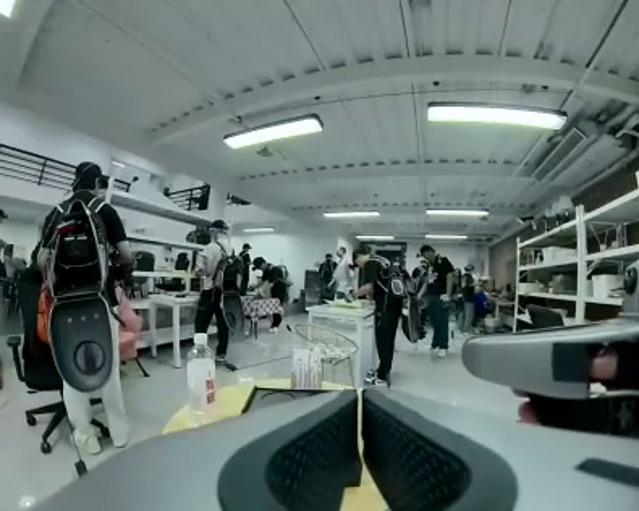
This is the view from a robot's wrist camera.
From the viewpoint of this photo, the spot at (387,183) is 13.8 feet away.
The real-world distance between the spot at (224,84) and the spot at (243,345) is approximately 10.8 feet.
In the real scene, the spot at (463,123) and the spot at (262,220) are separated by 15.4 feet, point to point.
